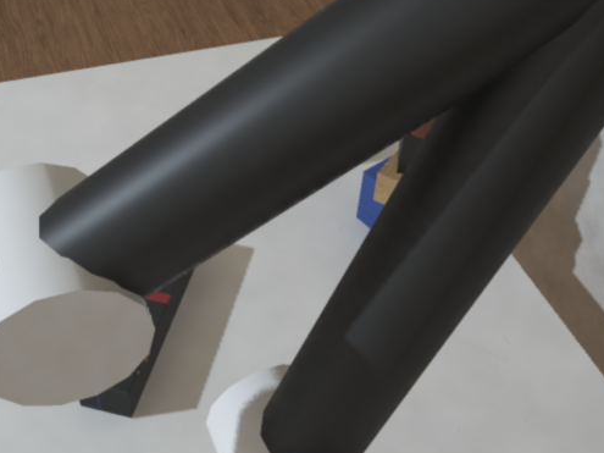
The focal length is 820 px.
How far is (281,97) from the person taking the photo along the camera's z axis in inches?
11.10

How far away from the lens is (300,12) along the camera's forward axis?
8.841 ft

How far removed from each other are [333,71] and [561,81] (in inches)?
3.00

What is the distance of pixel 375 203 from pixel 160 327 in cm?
24.8

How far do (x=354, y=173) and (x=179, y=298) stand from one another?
25.5cm

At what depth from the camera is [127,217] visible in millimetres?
304

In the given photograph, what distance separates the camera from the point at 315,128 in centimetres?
28.1

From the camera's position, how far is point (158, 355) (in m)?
0.705

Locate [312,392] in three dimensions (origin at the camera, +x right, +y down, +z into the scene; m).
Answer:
(0.005, 0.077, 0.380)

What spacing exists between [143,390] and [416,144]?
1.034 feet

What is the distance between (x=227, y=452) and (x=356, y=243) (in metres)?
0.415

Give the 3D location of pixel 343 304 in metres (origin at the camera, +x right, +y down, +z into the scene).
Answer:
(0.018, 0.034, 0.360)

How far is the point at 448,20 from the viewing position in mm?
263

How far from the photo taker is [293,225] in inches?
32.71

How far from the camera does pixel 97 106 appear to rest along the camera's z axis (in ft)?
3.109

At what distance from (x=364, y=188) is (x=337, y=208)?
5.1 cm

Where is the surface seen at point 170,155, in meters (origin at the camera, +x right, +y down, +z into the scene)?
(-0.048, -0.026, 0.298)

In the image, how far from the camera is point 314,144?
285mm
